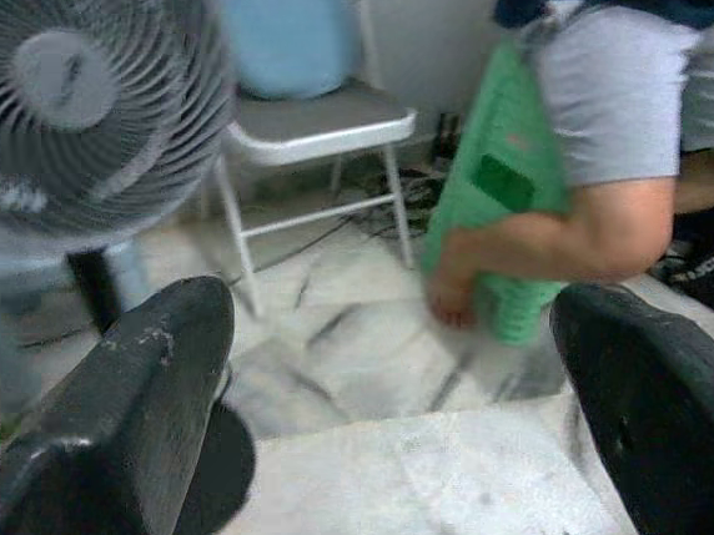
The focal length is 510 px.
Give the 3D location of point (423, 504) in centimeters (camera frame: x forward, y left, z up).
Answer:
(82.1, -10.9, -38.8)

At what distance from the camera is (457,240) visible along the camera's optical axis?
3.294 feet

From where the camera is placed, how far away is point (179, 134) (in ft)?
1.376

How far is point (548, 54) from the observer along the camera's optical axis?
74.0 cm

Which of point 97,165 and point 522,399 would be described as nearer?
point 97,165

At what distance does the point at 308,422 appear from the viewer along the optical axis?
0.917m

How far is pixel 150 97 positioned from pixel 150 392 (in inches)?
15.01

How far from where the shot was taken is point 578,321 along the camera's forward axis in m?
0.092

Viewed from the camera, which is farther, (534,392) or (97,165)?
(534,392)

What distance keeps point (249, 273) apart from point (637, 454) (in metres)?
1.025

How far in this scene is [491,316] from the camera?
1.084 metres

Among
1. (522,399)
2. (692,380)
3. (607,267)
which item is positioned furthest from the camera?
(522,399)

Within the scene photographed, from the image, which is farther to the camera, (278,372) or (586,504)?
(278,372)

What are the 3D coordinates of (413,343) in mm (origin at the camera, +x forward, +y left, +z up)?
(1072, -120, -162)

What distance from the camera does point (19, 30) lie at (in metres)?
0.328

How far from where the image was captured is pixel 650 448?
2.74 inches

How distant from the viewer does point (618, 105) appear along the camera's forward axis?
2.217 ft

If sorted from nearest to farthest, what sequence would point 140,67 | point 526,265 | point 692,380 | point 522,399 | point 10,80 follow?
point 692,380 → point 10,80 → point 140,67 → point 526,265 → point 522,399

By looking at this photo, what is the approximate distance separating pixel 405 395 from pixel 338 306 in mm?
266

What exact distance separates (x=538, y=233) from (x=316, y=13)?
0.624 metres

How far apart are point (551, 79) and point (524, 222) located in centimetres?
21.9

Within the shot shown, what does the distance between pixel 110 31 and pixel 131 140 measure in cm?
7.6

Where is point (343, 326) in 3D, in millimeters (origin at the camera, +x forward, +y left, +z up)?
(1093, 28, -127)
